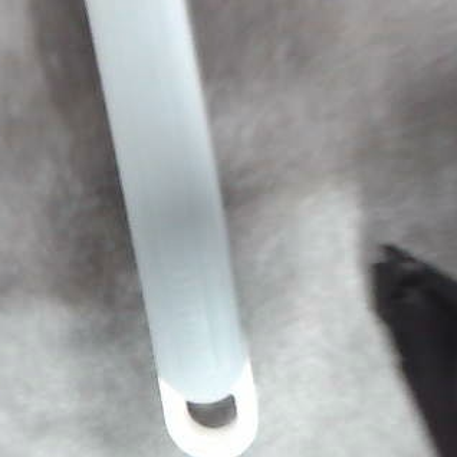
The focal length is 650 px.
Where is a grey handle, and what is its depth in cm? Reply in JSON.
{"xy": [153, 122], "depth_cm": 12.7}
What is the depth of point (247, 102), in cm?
14.2
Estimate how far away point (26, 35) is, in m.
0.141
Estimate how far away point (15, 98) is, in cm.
14.0
